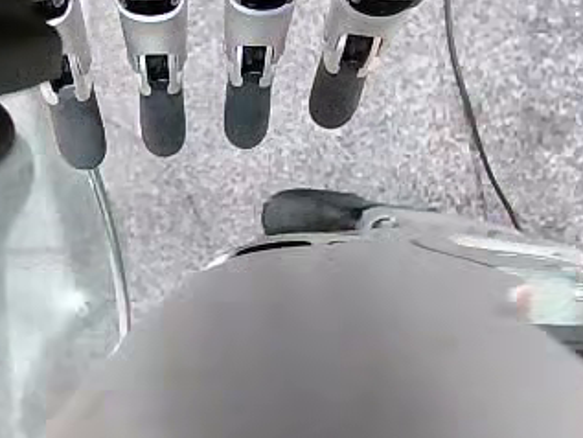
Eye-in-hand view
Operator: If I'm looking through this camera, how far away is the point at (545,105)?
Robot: 0.676 meters
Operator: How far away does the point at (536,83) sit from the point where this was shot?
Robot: 0.676 meters
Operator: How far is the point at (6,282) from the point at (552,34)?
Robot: 0.667 meters
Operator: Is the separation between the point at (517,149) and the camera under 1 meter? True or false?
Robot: true
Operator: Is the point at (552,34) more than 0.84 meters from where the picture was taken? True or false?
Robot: false
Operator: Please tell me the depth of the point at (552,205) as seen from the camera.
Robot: 0.672 meters
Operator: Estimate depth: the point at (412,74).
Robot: 0.678 meters
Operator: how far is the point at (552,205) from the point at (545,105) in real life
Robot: 0.103 meters
